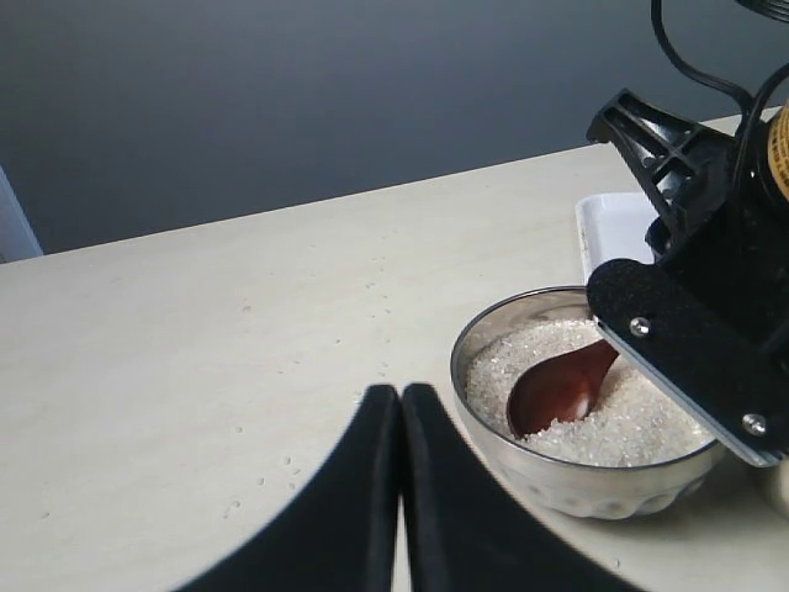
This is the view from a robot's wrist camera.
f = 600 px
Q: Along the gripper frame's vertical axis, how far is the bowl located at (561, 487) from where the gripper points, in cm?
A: down by 12.1
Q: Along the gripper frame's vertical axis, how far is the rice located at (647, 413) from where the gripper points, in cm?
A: down by 12.2
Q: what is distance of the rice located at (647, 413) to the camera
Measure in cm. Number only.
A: 33.9
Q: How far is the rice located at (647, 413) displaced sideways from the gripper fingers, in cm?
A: right by 14.0
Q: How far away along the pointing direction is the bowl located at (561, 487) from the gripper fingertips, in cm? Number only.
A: 12.7
